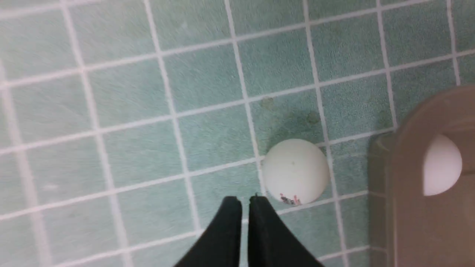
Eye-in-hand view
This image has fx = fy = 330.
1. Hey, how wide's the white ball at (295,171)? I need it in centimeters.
roughly 3.8 centimeters
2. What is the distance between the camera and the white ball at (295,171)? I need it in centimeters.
18.7 centimeters or so.
